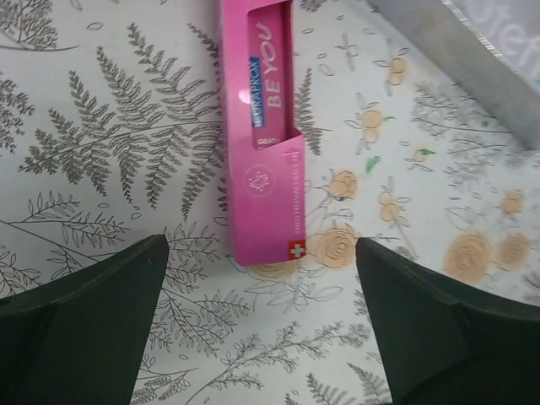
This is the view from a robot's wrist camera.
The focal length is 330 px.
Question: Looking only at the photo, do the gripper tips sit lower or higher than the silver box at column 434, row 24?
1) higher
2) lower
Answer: 2

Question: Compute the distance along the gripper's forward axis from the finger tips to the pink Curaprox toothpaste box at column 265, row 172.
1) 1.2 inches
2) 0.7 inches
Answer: 1

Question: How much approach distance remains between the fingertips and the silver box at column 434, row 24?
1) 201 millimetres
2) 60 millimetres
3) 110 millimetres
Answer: 3

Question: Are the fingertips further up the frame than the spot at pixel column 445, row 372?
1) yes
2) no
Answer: 1

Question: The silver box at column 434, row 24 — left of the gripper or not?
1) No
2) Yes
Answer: 1

